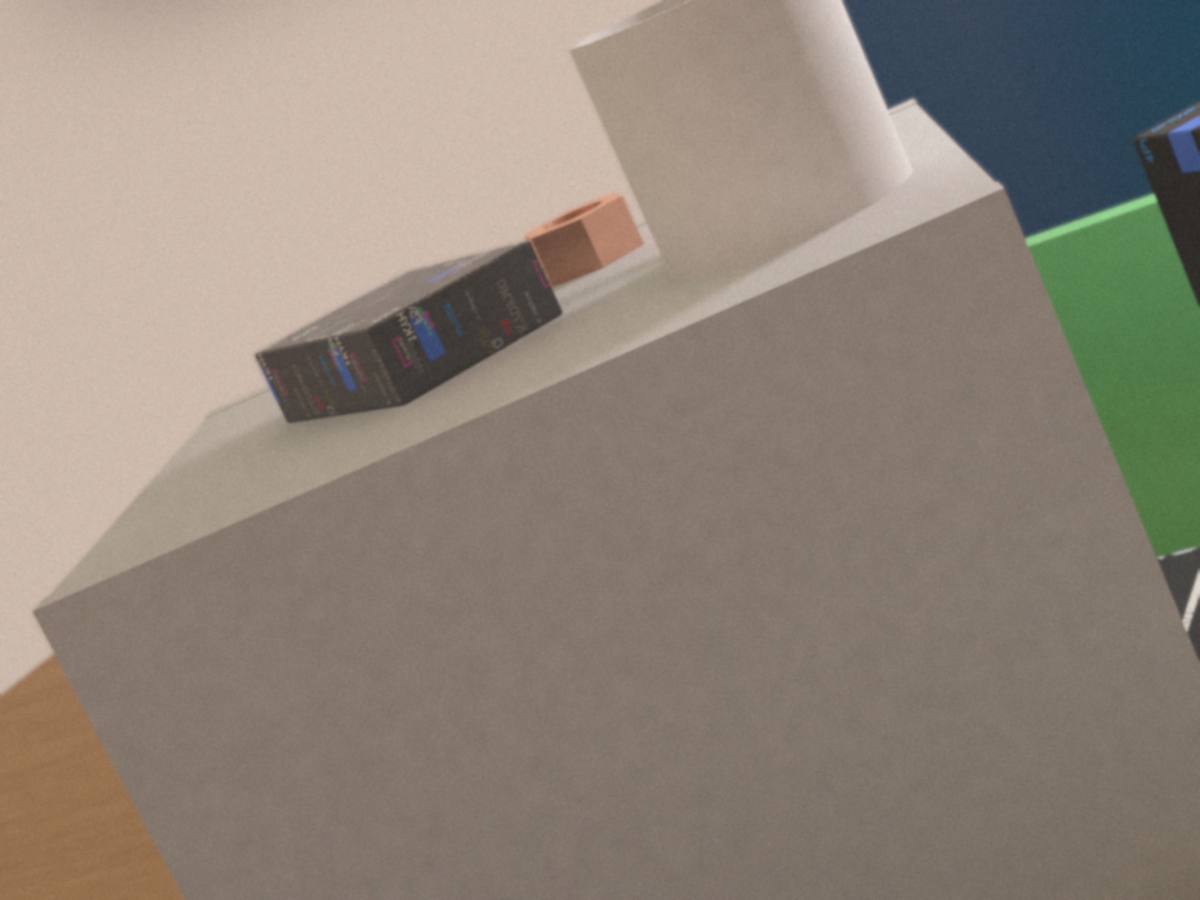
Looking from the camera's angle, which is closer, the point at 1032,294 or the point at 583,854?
the point at 1032,294

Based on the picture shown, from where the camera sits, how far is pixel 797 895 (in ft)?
2.33

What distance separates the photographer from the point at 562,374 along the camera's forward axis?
0.68 metres

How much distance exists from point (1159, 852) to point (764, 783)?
0.12 metres

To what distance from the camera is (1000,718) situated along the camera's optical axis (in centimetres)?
69.3

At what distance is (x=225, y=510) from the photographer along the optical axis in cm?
71.7

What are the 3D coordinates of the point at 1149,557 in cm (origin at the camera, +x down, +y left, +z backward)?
(3.2, -16.4, -67.8)

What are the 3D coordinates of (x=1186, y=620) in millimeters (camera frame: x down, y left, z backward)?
(71, -244, -945)

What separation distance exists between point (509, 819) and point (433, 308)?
0.17 metres

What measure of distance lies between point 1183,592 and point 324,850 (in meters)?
0.43

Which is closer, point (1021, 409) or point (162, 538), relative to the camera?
point (1021, 409)

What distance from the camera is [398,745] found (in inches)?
27.64

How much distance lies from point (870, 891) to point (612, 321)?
7.77 inches

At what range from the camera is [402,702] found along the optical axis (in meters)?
0.70

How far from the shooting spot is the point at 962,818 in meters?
0.70

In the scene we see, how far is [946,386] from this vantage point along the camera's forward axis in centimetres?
66.8
